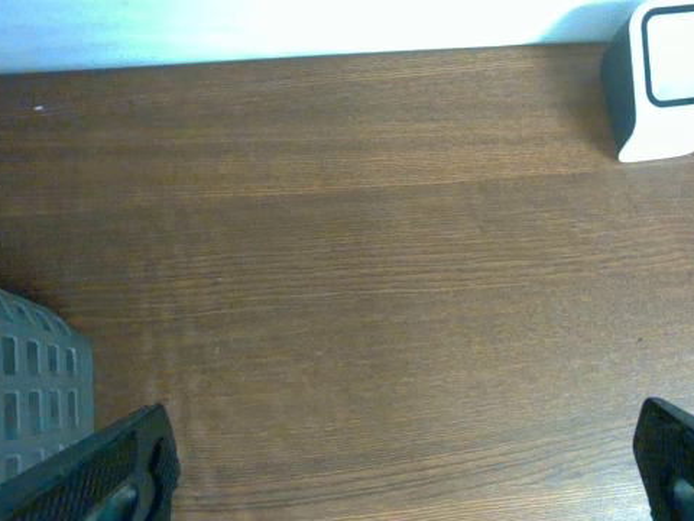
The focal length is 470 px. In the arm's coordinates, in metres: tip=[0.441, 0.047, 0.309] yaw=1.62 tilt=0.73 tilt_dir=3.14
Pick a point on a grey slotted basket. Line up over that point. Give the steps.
Grey slotted basket: pixel (2, 377)
Spot straight below the gripper: (389, 399)
Offset right in the picture ≈ -0.240 m
Offset up in the picture ≈ 0.013 m
Picture right, in the arm's axes = (cos(yaw), sin(yaw)) = (cos(1.62), sin(1.62)) = (-0.049, 0.999)
Picture up, in the arm's axes = (-sin(yaw), cos(yaw)) = (-0.999, -0.049)
Move = offset right × picture right + offset up × picture up = -0.240 × (-0.049, 0.999) + 0.013 × (-0.999, -0.049) = (-0.001, -0.240) m
Target = tip + move = (0.441, 0.047) + (-0.001, -0.240) = (0.440, -0.193) m
Distance to move = √((-0.001)² + (-0.240)²) = 0.240 m
Lined up before moving (within 0.02 m)? 0.240 ≥ 0.02, so no
